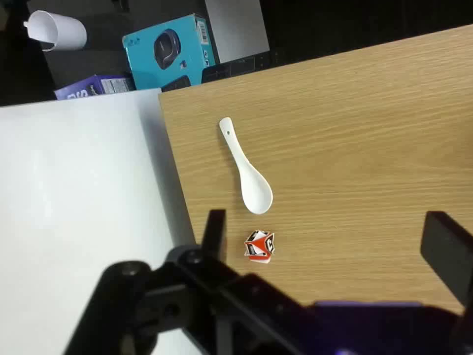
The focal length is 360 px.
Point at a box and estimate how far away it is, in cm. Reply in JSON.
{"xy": [168, 48], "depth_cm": 69.7}
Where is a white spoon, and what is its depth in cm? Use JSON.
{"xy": [253, 184], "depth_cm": 51.5}
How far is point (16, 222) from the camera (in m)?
0.388
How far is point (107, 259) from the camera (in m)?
0.493
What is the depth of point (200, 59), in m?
0.685
